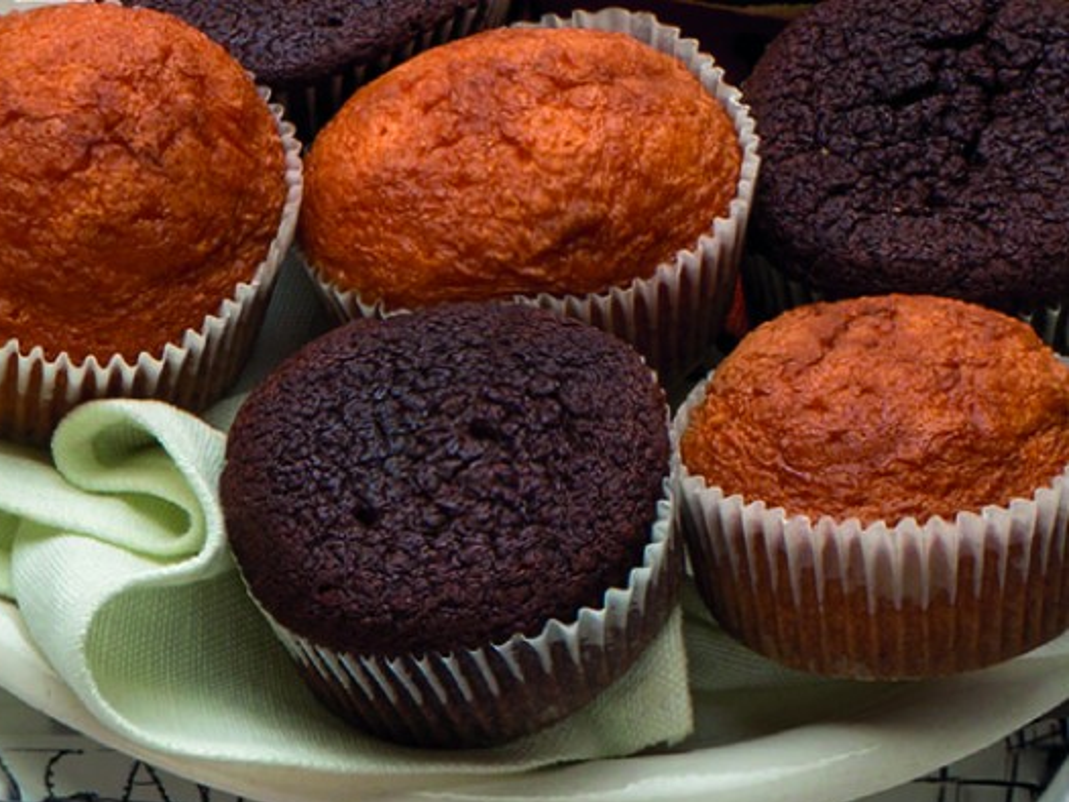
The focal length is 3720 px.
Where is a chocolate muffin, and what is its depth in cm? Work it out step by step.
Pixel: (457, 518)
Endpoints: (220, 493), (668, 538)
Span in pixels = sqrt((668 - 220)^2 + (538 - 493)^2) = 450 px
Real span: about 6.8 cm
Distance from the camera = focal length * real span / span in pixels = 3720 * 6.8 / 450 = 56.2 cm
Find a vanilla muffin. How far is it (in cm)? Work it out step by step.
Pixel: (542, 182)
Endpoints: (306, 182), (750, 182)
Span in pixels = 750 - 306 = 444 px
Real span: about 7.1 cm
Distance from the camera = focal length * real span / span in pixels = 3720 * 7.1 / 444 = 59.5 cm
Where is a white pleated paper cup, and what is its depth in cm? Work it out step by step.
Pixel: (503, 666)
Endpoints: (341, 715), (670, 609)
Span in pixels = sqrt((670 - 341)^2 + (715 - 609)^2) = 346 px
Real span: about 5.3 cm
Distance from the camera = focal length * real span / span in pixels = 3720 * 5.3 / 346 = 57.0 cm
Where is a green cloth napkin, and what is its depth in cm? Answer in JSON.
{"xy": [174, 595], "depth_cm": 59.1}
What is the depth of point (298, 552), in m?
0.562
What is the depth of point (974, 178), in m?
0.596
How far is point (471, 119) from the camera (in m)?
0.594
